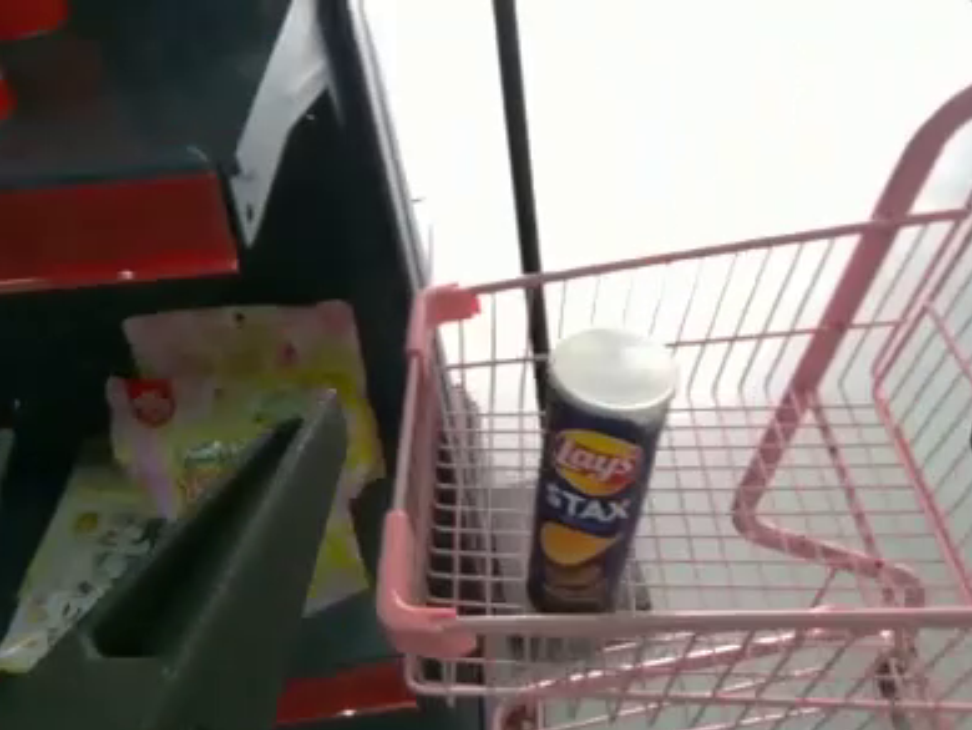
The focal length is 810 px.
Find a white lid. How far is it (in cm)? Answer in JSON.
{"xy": [614, 374], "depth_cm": 42.6}
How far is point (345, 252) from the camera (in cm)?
72.0
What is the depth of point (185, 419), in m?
0.60
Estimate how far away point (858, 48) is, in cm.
277.6
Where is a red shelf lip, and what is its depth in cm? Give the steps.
Location: (115, 232)
Endpoints: (10, 189), (18, 289)
Size in the image = √((18 − 10)² + (289 − 189)²) = 100 px
Actual size ≈ 4.1 cm
Depth = focal length × actual size / size in the image = 810 × 4.1 / 100 = 33.2 cm
